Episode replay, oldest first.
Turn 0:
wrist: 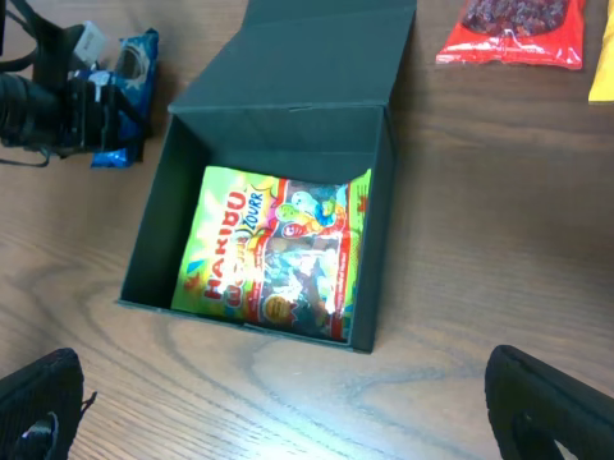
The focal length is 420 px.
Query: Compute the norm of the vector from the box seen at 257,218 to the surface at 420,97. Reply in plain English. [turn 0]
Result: Somewhere around 19.0 centimetres.
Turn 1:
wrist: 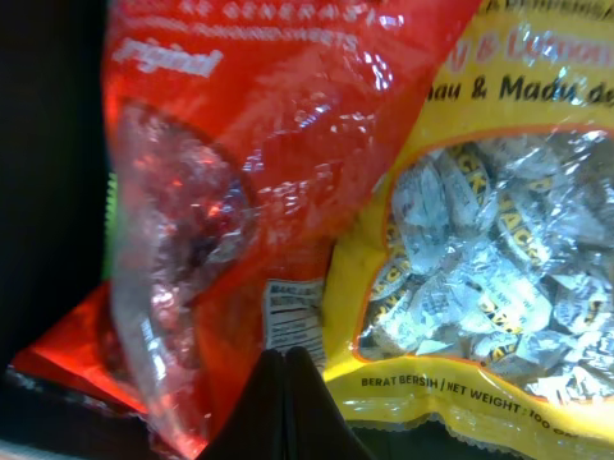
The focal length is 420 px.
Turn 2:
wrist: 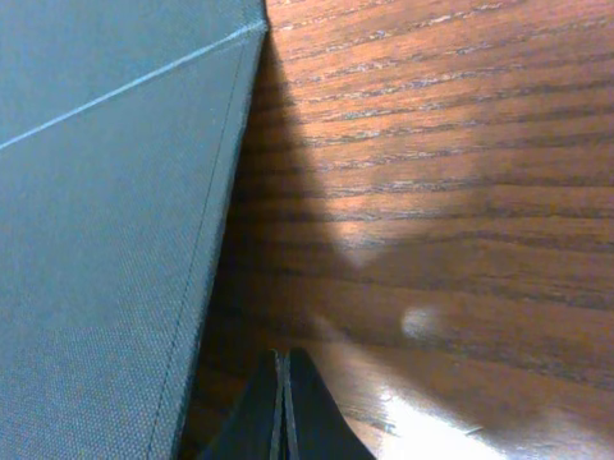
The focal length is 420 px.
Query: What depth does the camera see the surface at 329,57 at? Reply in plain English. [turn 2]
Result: 11.3 centimetres, roughly.
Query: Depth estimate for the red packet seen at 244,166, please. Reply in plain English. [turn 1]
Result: The red packet seen at 244,166 sits about 8.7 centimetres away.
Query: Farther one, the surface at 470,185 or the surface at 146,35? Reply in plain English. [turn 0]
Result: the surface at 146,35
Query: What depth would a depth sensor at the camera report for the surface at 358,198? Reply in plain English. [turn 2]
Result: It's about 11.0 centimetres away.
